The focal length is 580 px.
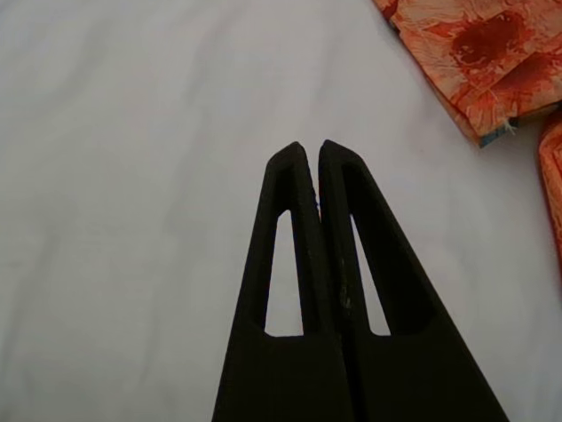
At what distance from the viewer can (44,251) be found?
279 mm

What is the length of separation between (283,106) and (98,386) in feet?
0.546

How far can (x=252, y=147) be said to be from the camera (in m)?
0.296

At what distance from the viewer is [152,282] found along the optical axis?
0.275 m

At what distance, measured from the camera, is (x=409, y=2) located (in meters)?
0.346

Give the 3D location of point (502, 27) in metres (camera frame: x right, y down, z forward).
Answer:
(0.121, -0.100, 0.314)

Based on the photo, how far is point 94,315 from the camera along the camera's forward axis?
0.273 meters

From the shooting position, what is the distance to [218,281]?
0.275 meters

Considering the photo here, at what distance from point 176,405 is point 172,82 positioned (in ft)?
0.541

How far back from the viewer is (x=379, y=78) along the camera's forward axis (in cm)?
31.8

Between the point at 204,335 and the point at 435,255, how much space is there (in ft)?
0.375

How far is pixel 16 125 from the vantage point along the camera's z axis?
299 mm

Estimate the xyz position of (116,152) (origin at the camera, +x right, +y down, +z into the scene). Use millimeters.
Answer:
(-85, -31, 295)

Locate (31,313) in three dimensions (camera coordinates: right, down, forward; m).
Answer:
(-0.119, 0.048, 0.273)

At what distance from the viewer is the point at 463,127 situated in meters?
0.300

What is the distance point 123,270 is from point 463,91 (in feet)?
0.651

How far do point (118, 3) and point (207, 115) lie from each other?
92 millimetres

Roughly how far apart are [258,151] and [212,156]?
2.4 centimetres
